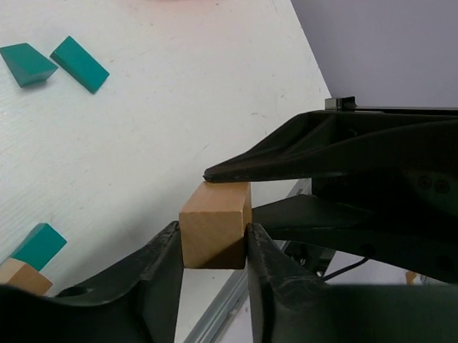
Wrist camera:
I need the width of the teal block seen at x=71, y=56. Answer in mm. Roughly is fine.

Approximately 27 mm

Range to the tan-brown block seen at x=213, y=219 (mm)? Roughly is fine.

Approximately 130 mm

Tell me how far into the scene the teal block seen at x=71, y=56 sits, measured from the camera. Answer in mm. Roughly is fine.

Approximately 319 mm

